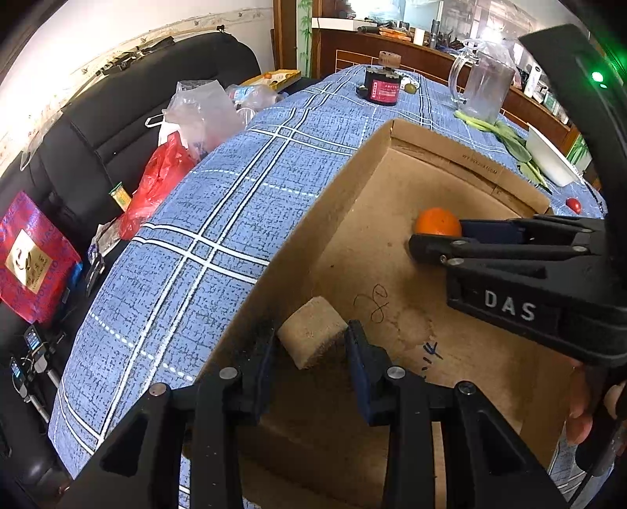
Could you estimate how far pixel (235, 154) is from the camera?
Its depth is about 209 millimetres.
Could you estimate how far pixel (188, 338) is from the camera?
Its depth is about 124 millimetres.
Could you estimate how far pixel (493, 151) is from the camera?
Its depth is about 258 millimetres.
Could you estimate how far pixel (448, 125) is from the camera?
Its depth is about 291 millimetres.
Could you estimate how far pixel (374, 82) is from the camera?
Its depth is about 279 millimetres.
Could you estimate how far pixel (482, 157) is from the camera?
Its depth is about 180 millimetres.
